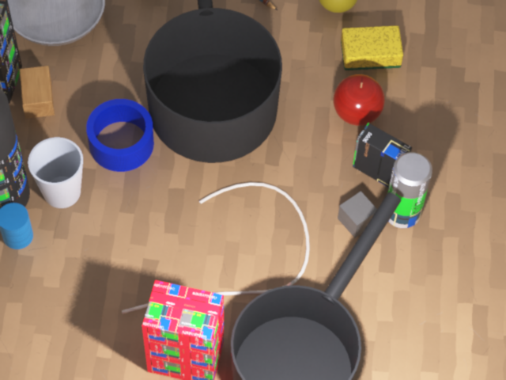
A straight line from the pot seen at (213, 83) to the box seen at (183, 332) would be 1.6ft long.
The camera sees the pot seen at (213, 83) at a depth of 7.0ft.
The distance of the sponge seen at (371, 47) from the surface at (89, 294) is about 1.9ft.
